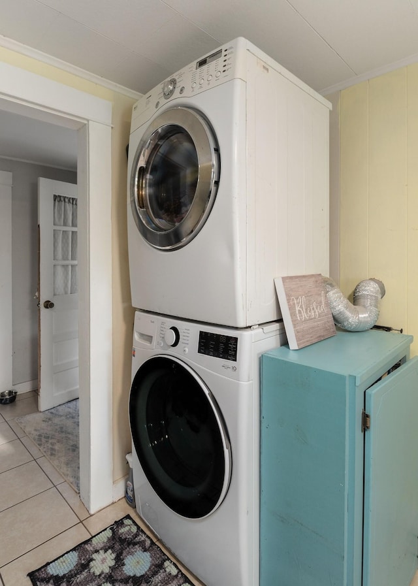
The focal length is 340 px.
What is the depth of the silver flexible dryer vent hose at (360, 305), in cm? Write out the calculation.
Endpoints: (326, 294), (385, 294)
Actual size ~ 25.9 cm
Apparent size = 385 - 326 = 59 px
Distance = focal length * actual size / apparent size = 340 * 25.9 / 59 = 149.3 cm
